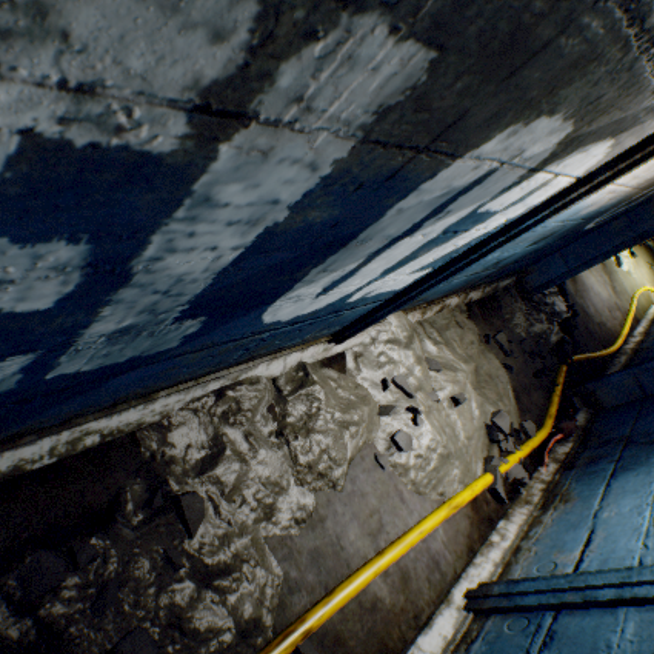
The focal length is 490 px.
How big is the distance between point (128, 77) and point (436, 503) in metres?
3.13

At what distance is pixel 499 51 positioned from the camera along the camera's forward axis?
75cm

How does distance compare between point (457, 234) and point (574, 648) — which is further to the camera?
point (574, 648)

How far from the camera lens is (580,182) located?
2.02m

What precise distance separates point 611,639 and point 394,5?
8.02 feet

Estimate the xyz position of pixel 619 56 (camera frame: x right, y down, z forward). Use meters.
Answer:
(0.55, -0.51, 1.00)

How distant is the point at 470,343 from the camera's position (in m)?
4.26

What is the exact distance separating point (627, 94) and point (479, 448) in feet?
9.30

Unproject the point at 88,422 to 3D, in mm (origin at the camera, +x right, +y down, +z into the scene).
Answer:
(-867, 348, 1714)

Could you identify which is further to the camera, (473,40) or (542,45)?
(542,45)

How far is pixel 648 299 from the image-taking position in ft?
38.1

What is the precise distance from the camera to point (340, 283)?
5.57 ft

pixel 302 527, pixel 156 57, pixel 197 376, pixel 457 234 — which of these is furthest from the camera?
pixel 302 527

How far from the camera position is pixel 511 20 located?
688 mm

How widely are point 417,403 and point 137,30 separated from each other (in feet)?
10.0

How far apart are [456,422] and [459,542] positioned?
811 millimetres

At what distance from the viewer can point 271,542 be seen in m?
2.18

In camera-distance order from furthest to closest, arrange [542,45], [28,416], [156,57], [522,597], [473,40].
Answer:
[522,597] → [28,416] → [542,45] → [473,40] → [156,57]

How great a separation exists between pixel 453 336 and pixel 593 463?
1.47m

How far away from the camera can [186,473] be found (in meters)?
2.01

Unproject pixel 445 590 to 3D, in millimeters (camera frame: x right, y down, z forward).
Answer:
(677, 1525, 2829)

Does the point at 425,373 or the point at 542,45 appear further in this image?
the point at 425,373

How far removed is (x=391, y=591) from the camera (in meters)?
2.54
